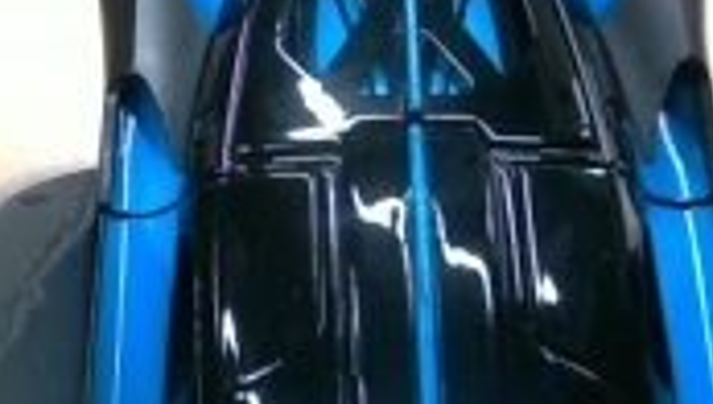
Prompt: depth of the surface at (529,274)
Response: The surface at (529,274) sits about 8.1 centimeters away.

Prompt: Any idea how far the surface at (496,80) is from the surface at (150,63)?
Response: Close to 3.3 centimeters.

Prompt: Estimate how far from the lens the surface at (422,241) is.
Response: That's 8.1 centimeters.

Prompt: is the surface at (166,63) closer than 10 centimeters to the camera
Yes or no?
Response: Yes

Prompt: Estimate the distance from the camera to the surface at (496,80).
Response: Maybe 8.5 centimeters.

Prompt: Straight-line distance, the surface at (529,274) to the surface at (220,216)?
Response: Roughly 2.9 centimeters in a straight line.

